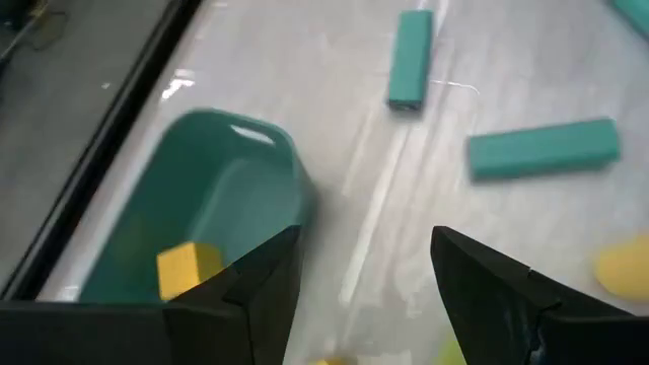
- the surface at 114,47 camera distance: 1623 mm
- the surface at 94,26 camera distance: 1729 mm
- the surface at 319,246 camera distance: 226 mm
